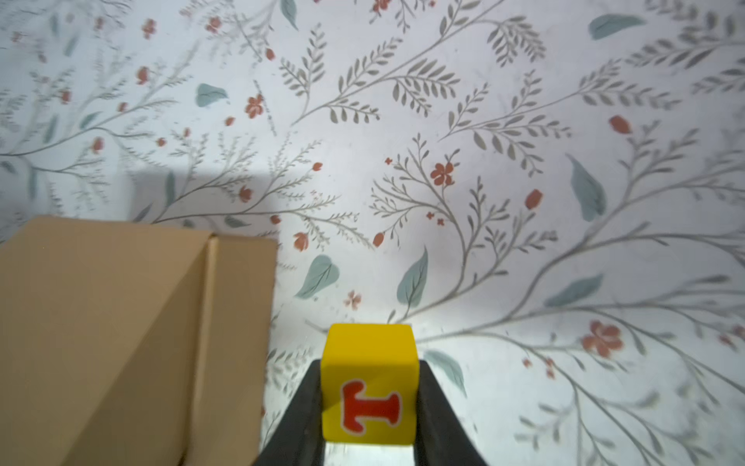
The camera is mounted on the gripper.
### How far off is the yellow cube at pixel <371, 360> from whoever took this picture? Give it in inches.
3.1in

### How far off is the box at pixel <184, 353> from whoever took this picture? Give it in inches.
4.2in

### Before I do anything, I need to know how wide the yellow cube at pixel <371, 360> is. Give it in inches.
1.2in

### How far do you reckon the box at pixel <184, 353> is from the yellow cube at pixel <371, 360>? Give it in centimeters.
8.3cm

